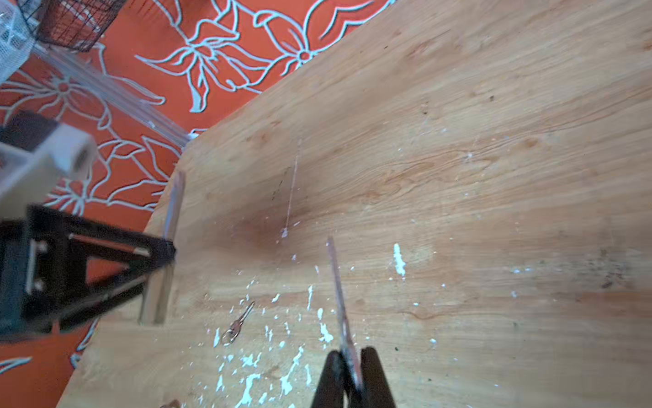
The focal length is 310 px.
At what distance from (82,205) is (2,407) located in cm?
37.5

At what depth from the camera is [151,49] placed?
0.72m

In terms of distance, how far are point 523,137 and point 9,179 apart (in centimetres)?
36.6

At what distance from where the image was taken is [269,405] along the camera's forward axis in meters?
0.29

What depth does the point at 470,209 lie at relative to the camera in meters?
0.24

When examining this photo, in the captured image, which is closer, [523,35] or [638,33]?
[638,33]

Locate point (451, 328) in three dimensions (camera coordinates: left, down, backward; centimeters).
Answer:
(-8.7, 8.0, -20.8)

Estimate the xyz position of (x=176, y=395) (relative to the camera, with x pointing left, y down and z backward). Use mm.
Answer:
(176, 213, -396)

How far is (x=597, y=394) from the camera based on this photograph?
0.15 m

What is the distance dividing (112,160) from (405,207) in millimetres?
834

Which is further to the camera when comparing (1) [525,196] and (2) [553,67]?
(2) [553,67]

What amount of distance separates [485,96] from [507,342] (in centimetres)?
20.0

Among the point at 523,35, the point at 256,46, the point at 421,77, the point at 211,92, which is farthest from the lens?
the point at 211,92

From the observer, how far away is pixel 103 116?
0.84 meters

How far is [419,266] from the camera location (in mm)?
245

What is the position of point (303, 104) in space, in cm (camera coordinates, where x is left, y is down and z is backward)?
(3.7, -16.3, -53.2)

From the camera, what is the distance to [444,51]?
34.1cm

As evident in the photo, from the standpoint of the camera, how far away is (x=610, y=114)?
0.633 feet

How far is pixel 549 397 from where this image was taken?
0.16m

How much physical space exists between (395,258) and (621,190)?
0.16 m

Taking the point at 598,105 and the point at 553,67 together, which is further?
the point at 553,67

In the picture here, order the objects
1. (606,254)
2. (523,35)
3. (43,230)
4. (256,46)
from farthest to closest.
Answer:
(256,46), (523,35), (43,230), (606,254)

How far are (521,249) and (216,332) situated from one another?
0.35 metres
